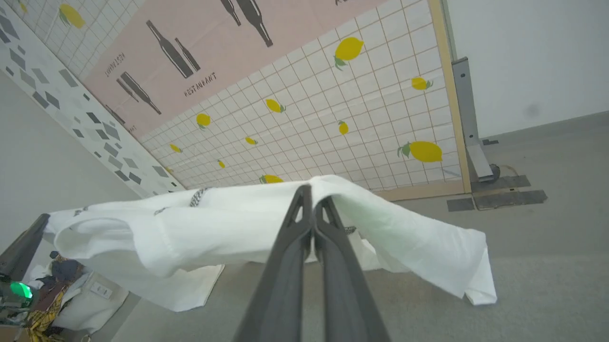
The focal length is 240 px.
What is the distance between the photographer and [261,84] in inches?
28.19

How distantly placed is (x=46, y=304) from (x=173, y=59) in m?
1.386

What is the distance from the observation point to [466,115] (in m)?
0.754

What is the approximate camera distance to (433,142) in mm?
673

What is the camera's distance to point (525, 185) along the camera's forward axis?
67.3 cm

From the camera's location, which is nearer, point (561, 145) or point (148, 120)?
point (561, 145)

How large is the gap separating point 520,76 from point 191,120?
1099mm

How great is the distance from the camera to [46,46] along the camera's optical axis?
0.872m

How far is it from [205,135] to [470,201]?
973mm

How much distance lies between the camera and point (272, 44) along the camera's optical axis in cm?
62.8

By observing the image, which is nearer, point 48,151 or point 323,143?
point 323,143

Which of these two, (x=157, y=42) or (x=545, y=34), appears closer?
(x=545, y=34)

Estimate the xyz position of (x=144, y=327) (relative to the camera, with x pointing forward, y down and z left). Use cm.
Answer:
(48.2, 33.7, 34.1)

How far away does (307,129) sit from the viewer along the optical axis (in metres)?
0.779

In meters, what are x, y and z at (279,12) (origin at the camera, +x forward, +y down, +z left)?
(0.572, -0.389, 0.061)

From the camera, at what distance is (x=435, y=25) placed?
0.494 meters

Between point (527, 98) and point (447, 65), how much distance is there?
0.377 metres
